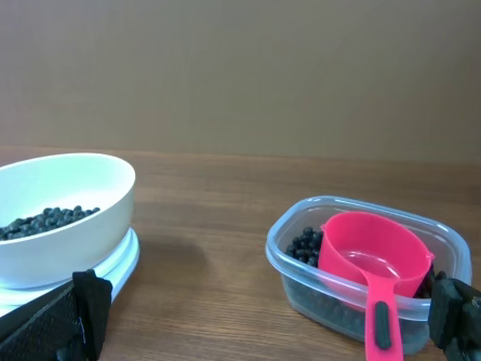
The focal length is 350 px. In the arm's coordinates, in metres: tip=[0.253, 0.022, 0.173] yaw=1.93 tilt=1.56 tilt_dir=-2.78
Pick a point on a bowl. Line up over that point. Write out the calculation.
Bowl: pixel (34, 214)
Where the gripper would land: below the picture
Offset right in the picture: about -0.261 m
Offset up in the picture: about 0.246 m
Picture right, in the arm's axes = (cos(yaw), sin(yaw)) = (cos(1.93), sin(1.93)) = (-0.352, 0.936)
Picture up, in the arm's axes = (-sin(yaw), cos(yaw)) = (-0.936, -0.352)
Move = offset right * picture right + offset up * picture up = -0.261 * (-0.352, 0.936) + 0.246 * (-0.936, -0.352) = (-0.138, -0.331) m
Target = tip + move = (0.253, 0.022) + (-0.138, -0.331) = (0.115, -0.309) m
Length of the move = sqrt((-0.138)^2 + (-0.331)^2) = 0.359 m
Lined up already (within 0.02 m)? 0.359 >= 0.02, so no
